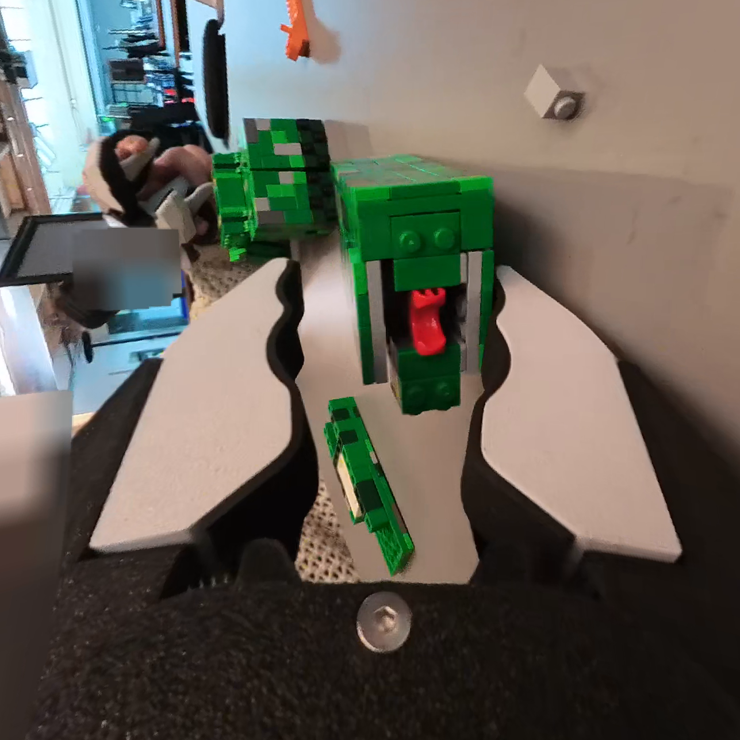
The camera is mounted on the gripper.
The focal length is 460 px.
Please determine how far apart the surface at column 548, row 118 and the plate @ column 367, row 482 are. Tell me briefly.
Straight line: 0.20m.
Nearer to camera: the surface at column 246, row 213, or the surface at column 99, row 425? Tell me briefly.
It looks like the surface at column 99, row 425 is nearer.
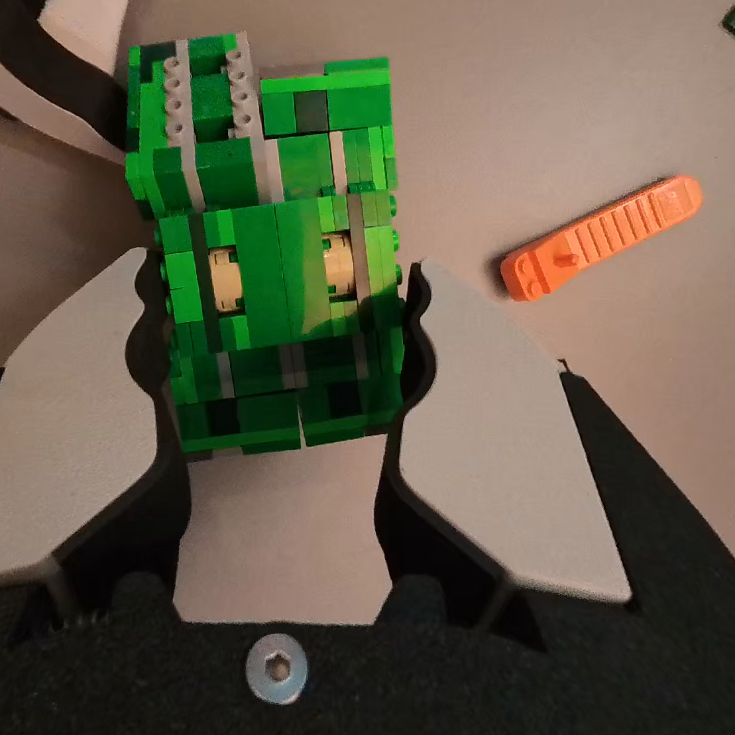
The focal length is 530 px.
Please determine how far apart the green lego build @ column 266, row 248 and the surface at column 91, row 60 are. Tell me briefly.
Straight line: 0.08m.
Nearer to camera: the green lego build @ column 266, row 248, or the surface at column 59, row 419? Tell me briefly.
It looks like the surface at column 59, row 419 is nearer.
